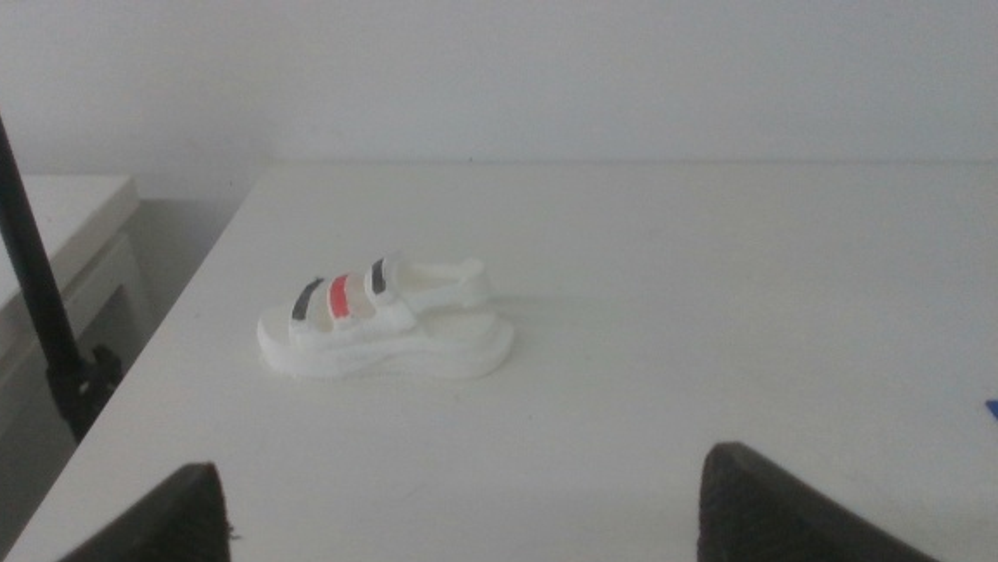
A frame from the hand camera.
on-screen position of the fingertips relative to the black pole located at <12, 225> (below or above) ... Below.
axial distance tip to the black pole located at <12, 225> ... 12.6 in.
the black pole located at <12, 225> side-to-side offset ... Left by 9.4 in.
